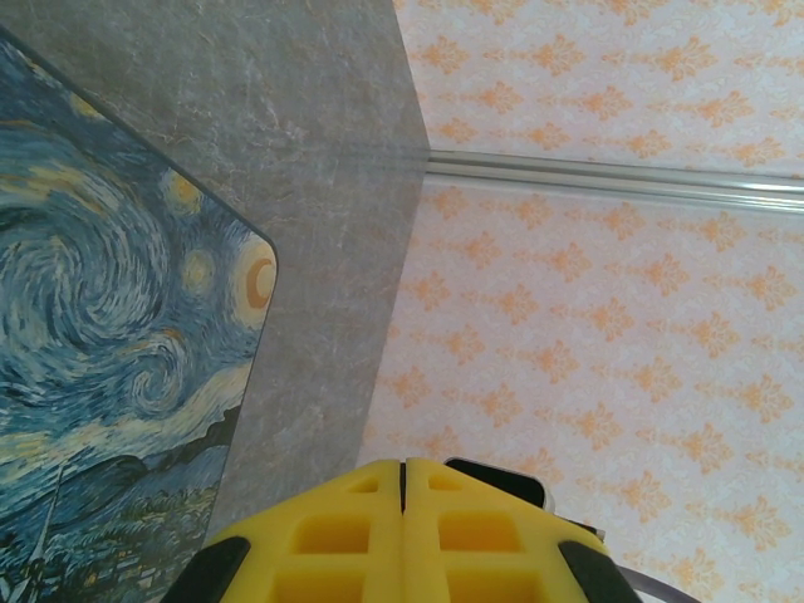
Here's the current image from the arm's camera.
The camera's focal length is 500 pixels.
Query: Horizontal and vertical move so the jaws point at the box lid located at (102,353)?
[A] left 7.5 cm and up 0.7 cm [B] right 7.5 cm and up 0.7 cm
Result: A
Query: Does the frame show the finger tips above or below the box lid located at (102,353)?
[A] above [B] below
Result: B
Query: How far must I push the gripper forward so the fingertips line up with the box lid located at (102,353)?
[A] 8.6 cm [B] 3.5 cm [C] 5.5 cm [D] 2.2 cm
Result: B
